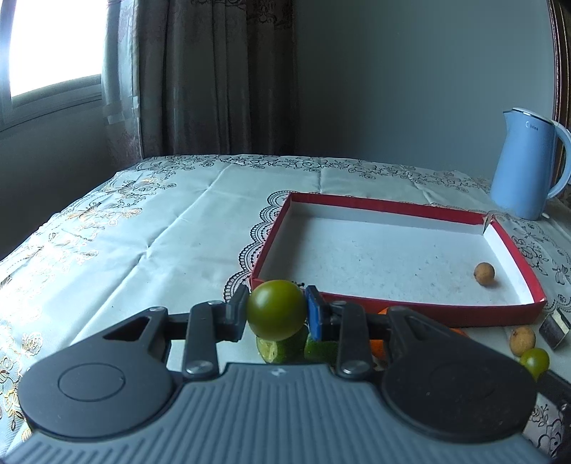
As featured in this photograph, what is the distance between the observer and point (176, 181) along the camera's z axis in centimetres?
50.9

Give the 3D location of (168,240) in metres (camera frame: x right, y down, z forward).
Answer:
(-0.141, 0.017, 0.323)

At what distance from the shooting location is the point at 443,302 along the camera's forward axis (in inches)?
8.84

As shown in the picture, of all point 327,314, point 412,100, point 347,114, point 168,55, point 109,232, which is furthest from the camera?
point 347,114

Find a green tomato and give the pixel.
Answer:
(277, 309)

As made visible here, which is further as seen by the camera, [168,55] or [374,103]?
[374,103]

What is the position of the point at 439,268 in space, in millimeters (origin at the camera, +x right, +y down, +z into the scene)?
(190, 50, 269)

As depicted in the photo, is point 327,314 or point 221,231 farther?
point 221,231

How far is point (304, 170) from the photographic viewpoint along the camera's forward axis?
0.56 m

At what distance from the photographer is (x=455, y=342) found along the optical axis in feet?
0.20

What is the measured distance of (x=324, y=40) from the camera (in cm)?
103.3

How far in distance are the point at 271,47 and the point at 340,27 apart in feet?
1.14

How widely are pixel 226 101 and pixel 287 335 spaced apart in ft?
3.04

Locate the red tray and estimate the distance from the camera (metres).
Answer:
[271, 236], 0.280 metres

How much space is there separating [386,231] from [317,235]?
0.10 m

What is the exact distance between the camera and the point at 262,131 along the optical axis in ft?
3.92

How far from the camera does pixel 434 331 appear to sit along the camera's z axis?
7.2 cm

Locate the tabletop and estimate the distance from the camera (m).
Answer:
(143, 232), 0.339 m

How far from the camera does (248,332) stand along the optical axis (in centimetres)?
20.6

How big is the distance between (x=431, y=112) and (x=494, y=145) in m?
0.33
